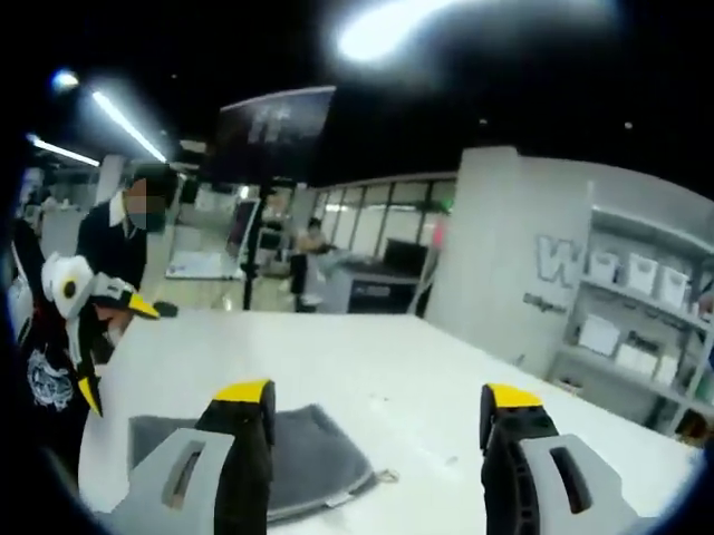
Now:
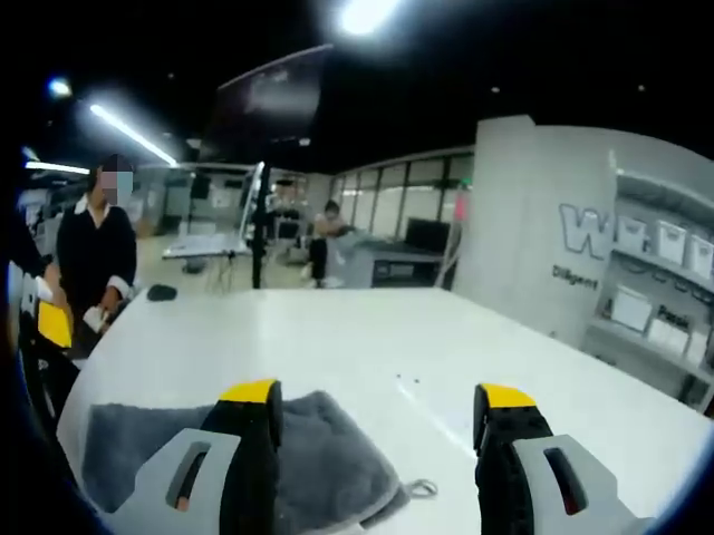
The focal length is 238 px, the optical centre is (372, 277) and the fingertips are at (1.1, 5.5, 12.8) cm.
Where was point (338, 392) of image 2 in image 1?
[328, 405]
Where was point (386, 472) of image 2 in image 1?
[364, 462]
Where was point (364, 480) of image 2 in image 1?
[350, 466]
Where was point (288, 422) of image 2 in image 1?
[285, 426]
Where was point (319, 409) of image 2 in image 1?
[313, 418]
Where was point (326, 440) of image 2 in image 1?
[321, 440]
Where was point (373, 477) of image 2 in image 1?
[355, 465]
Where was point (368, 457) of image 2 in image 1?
[352, 452]
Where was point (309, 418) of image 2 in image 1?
[307, 424]
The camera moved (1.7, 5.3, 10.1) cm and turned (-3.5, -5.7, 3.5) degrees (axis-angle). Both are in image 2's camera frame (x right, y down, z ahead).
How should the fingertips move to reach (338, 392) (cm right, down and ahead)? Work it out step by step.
Match in image 1: (328, 405)
Lens distortion: too large to triangulate
Depth ≈ 32.0 cm
Right of the camera ≈ -5.0 cm
Down from the camera ≈ 17.1 cm
From the fingertips = (right, down, depth) - fingertips = (-5.0, 17.1, 32.0) - (1.1, 5.5, 12.8) = (-6.1, 11.6, 19.2) cm
Would closing now pinch that exact spot? no
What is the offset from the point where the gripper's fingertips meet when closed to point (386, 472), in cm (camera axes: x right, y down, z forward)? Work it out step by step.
Match in image 1: (364, 462)
Lens distortion: too large to triangulate
Depth ≈ 17.1 cm
Right of the camera ≈ 1.4 cm
Down from the camera ≈ 18.7 cm
From the fingertips = (right, down, depth) - fingertips = (1.4, 18.7, 17.1) - (1.1, 5.5, 12.8) = (0.3, 13.2, 4.3) cm
Would closing now pinch that exact spot? no
